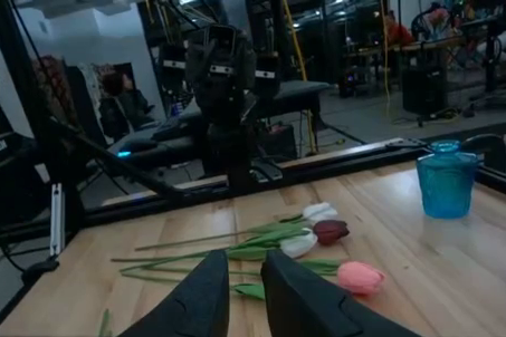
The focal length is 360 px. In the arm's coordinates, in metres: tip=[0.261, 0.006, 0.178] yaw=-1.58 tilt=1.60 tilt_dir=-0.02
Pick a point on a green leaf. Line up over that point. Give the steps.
Green leaf: at (247, 289)
Spot straight below the gripper: below the picture
Gap right in the picture ≈ -0.014 m
Gap up in the picture ≈ 0.271 m
Picture right, in the arm's axes = (cos(yaw), sin(yaw)) = (cos(-1.58), sin(-1.58)) = (-0.009, -1.000)
Picture up, in the arm's axes = (-sin(yaw), cos(yaw)) = (1.000, -0.009)
Move = gap right × picture right + gap up × picture up = -0.014 × (-0.009, -1.000) + 0.271 × (1.000, -0.009) = (0.271, 0.012) m
Goal = tip + move = (0.261, 0.006) + (0.271, 0.012) = (0.532, 0.018) m
Length of the move = √(0.271² + 0.012²) = 0.271 m
Lined up before the move (within 0.02 m)? 0.271 ≥ 0.02, so no
